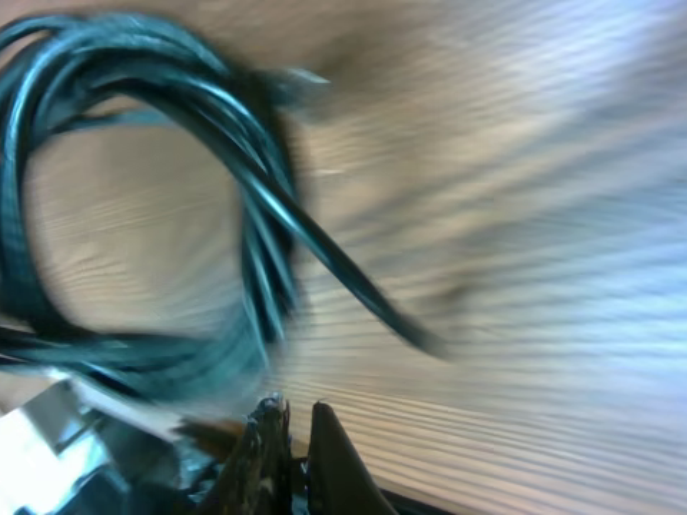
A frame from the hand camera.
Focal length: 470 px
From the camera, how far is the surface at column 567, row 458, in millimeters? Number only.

196

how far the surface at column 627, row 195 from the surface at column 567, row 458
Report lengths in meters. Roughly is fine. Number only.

0.12

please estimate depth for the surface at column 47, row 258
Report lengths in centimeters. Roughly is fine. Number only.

48

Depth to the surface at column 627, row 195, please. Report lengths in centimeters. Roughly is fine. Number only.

13

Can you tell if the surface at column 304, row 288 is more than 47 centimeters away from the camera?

No

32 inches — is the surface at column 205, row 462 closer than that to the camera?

Yes

